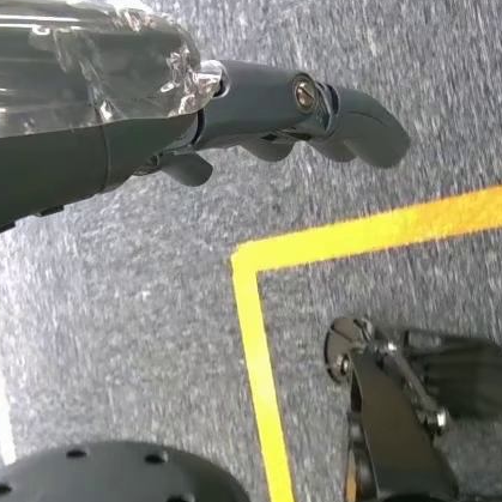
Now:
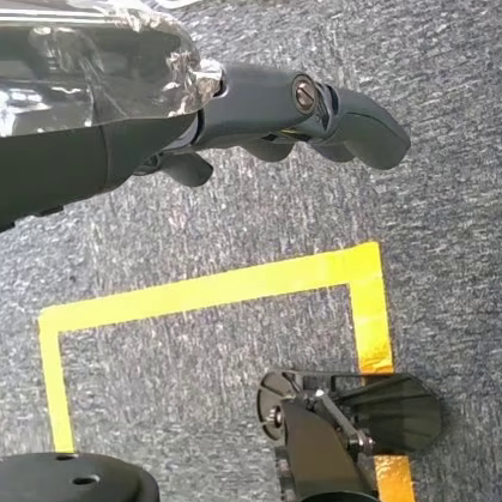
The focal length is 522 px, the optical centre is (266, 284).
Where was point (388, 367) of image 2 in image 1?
[467, 329]
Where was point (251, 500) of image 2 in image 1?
[312, 448]
